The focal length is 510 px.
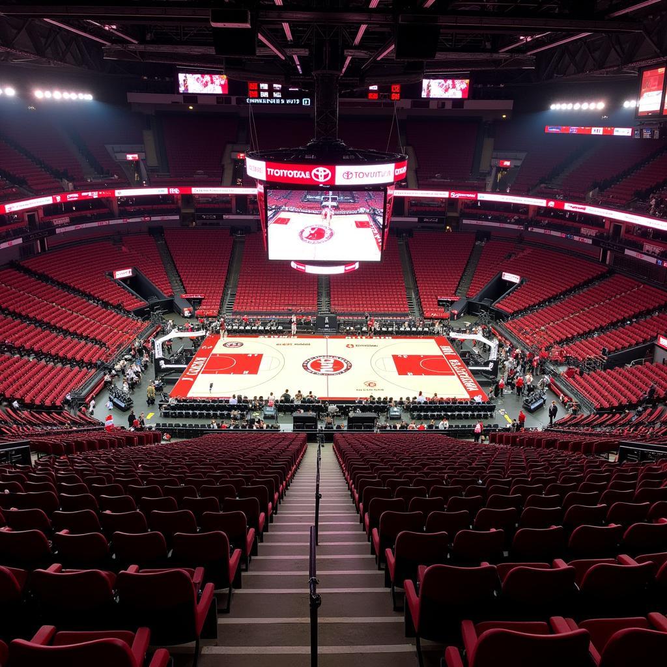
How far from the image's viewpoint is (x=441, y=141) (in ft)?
169

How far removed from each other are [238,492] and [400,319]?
115 ft

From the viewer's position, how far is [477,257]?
156 ft

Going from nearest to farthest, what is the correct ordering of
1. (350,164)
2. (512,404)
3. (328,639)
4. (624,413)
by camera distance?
(328,639)
(350,164)
(624,413)
(512,404)

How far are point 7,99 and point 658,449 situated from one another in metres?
49.7

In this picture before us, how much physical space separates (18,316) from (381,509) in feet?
104

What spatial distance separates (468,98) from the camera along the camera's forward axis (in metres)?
41.2

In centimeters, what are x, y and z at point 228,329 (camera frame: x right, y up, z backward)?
(-821, 28, -4038)

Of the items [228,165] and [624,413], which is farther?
[228,165]

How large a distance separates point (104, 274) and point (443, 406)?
94.9 ft

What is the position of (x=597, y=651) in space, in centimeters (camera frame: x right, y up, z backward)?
(187, -225, -365)

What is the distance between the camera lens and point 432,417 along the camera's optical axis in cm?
2856

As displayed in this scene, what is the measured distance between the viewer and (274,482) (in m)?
9.71

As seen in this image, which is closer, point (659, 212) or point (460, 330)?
point (659, 212)

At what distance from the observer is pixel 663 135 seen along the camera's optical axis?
38.7 metres

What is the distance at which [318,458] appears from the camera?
12930 millimetres

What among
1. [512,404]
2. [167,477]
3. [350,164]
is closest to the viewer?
[167,477]

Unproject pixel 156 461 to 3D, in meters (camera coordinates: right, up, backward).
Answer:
(-4.10, -2.96, -11.88)

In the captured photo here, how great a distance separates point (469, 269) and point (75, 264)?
109 ft

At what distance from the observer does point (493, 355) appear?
33656 millimetres

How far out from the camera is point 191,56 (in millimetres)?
24828

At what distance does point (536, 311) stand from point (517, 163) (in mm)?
18119

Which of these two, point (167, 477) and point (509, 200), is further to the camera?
point (509, 200)
